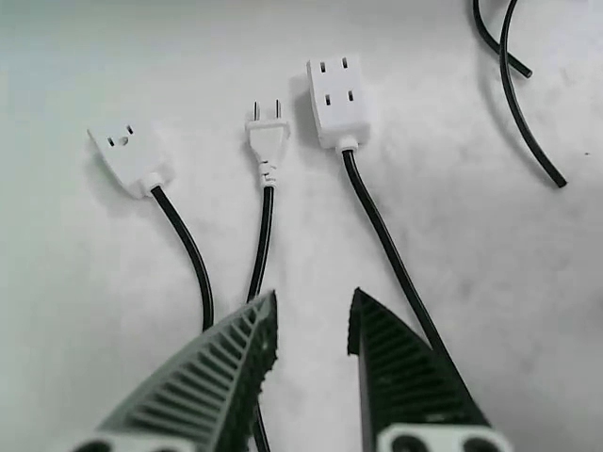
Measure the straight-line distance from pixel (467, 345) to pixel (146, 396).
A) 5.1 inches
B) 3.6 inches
A)
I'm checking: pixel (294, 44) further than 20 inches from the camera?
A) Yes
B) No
B)
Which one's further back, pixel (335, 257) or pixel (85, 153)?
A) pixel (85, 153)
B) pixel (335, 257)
A)
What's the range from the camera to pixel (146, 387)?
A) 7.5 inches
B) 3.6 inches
B)
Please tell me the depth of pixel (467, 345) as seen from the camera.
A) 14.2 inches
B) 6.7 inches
B)
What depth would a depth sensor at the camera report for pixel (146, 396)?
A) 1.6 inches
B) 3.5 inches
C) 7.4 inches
B)
